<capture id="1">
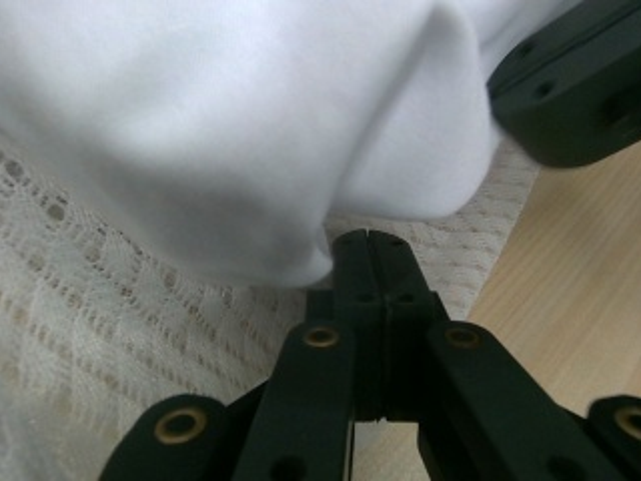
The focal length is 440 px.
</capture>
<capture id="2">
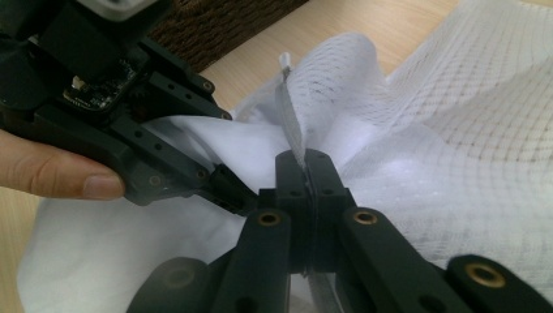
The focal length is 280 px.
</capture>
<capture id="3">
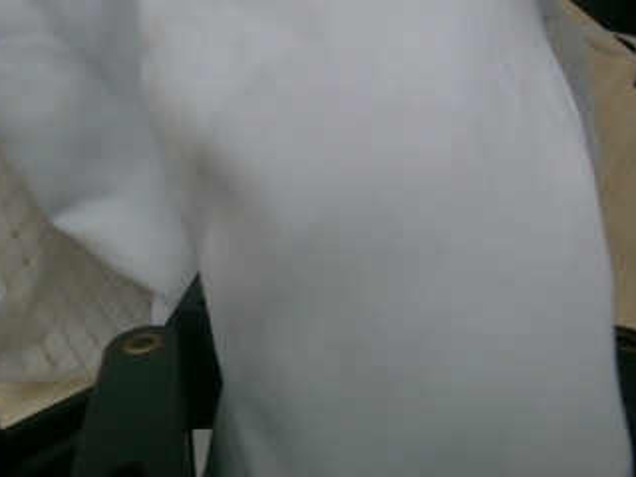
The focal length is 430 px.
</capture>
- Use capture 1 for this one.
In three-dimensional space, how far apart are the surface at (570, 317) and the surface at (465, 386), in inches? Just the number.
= 3.7
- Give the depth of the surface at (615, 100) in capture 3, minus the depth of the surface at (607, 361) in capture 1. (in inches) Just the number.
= 5.7
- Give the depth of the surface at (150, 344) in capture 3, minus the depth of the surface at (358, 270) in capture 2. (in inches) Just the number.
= 0.9
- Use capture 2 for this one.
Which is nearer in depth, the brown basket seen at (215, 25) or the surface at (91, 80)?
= surface at (91, 80)
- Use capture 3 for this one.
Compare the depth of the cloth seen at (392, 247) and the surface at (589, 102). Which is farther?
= surface at (589, 102)
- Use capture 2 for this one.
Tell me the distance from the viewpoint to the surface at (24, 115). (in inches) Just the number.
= 4.0
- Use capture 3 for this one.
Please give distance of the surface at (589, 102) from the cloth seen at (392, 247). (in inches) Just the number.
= 10.9
